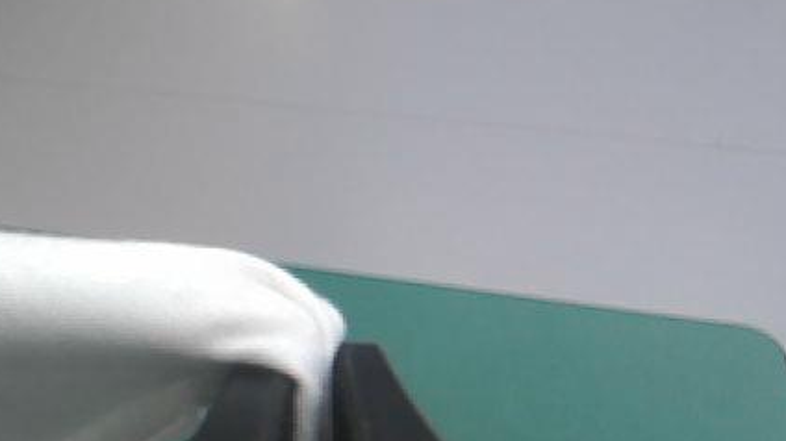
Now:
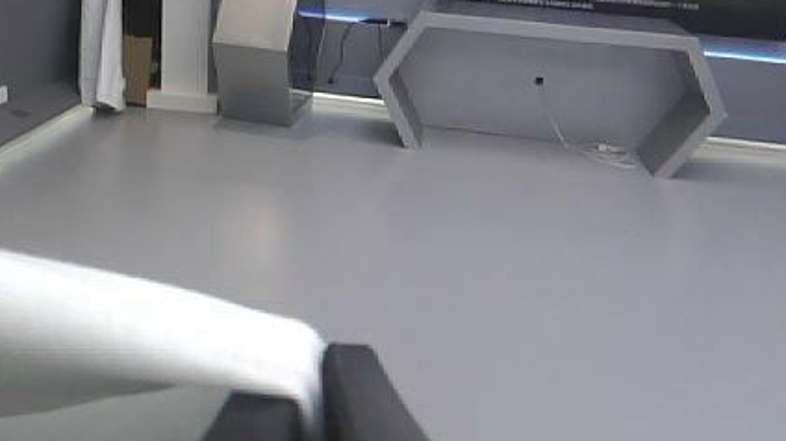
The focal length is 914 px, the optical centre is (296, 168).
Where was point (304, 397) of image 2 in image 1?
on the gripper
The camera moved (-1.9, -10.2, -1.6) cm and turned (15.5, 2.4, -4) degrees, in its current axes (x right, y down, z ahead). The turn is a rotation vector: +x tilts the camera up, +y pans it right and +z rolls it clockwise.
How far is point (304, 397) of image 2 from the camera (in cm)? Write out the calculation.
Same point in image 1: it moves with the camera, so can't triangulate
Estimated depth ~ 10.5 cm
